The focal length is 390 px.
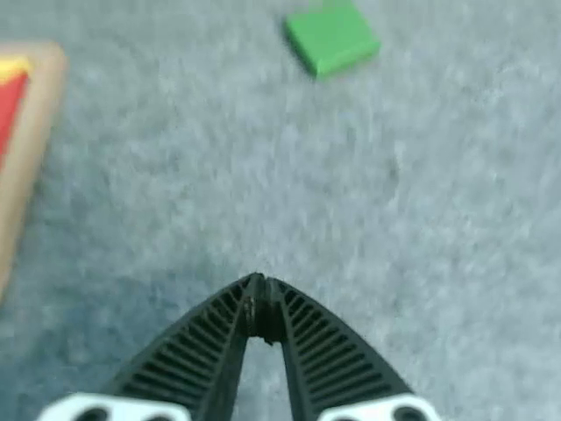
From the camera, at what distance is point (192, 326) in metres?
0.098

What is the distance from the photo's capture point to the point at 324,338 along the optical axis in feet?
0.327

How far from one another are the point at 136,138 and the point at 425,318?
14.6 cm

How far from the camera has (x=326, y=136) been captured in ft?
0.594

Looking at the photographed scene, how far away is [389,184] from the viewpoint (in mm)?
172

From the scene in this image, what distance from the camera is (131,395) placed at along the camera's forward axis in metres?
0.079

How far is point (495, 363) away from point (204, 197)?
0.131 meters

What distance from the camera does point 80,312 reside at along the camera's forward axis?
15.4cm

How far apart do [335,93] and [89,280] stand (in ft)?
0.443

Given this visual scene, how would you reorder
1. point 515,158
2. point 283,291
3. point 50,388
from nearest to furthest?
point 283,291
point 50,388
point 515,158

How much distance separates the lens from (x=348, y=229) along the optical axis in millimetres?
166

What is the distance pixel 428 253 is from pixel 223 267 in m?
0.083

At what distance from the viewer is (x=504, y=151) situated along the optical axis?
17.7 cm

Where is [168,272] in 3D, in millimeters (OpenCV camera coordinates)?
(-49, 25, 160)

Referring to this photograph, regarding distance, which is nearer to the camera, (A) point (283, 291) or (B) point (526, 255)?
(A) point (283, 291)

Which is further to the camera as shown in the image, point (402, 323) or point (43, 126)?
point (43, 126)

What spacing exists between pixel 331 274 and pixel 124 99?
4.98 inches

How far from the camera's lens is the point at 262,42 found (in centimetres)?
20.0

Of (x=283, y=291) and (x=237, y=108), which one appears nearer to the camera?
(x=283, y=291)

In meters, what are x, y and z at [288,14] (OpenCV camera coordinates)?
(-0.001, -0.102, 0.206)

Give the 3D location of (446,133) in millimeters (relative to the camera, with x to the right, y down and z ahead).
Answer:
(71, -35, 181)

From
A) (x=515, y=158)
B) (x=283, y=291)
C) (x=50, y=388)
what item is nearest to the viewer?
(x=283, y=291)

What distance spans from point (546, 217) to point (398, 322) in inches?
3.09
